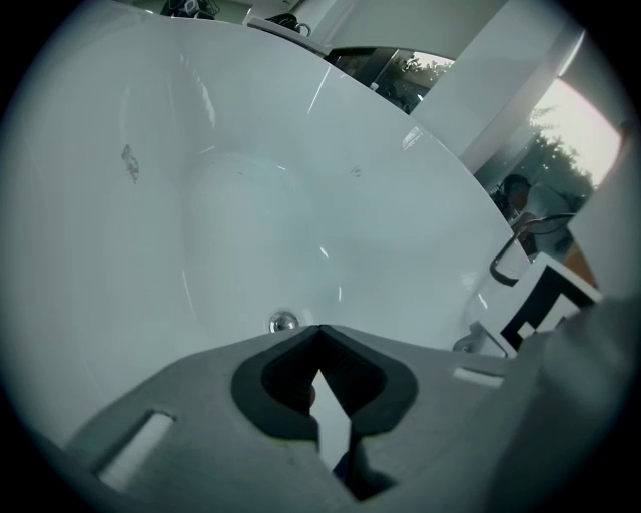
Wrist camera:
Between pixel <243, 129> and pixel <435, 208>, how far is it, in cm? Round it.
73 centimetres.
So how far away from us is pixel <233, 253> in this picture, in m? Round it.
0.36 metres.
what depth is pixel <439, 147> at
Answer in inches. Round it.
10 inches.
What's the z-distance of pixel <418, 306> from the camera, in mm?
283 millimetres.
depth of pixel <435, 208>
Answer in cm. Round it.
27 centimetres.
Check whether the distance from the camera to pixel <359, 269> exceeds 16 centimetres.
Yes.
